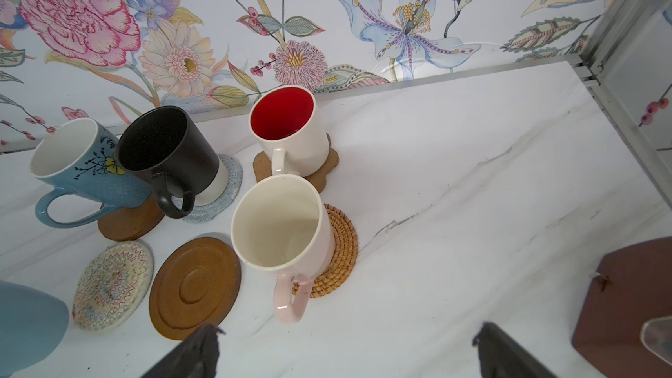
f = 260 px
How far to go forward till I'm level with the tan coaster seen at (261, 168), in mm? 292 millimeters
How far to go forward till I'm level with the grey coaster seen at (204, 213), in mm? 248 millimeters
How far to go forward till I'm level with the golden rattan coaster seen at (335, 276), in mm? 161 millimeters
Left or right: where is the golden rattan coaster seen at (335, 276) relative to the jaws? Left
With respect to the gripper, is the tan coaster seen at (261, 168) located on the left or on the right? Left
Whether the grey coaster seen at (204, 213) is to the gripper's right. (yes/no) No
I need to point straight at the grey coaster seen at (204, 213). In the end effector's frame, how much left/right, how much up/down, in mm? Left: 198 millimeters, down: 99 millimeters
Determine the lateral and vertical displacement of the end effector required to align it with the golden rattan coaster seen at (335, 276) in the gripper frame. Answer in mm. Left: 14 millimeters, down: 123 millimeters
